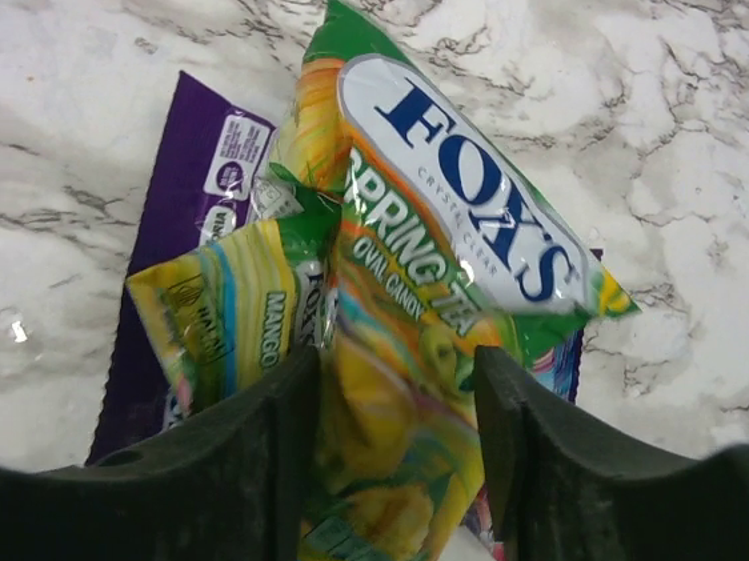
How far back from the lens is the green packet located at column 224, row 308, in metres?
0.126
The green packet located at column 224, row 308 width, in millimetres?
45
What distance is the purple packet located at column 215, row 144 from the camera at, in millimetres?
177
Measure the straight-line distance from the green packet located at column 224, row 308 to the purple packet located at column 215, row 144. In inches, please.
3.1
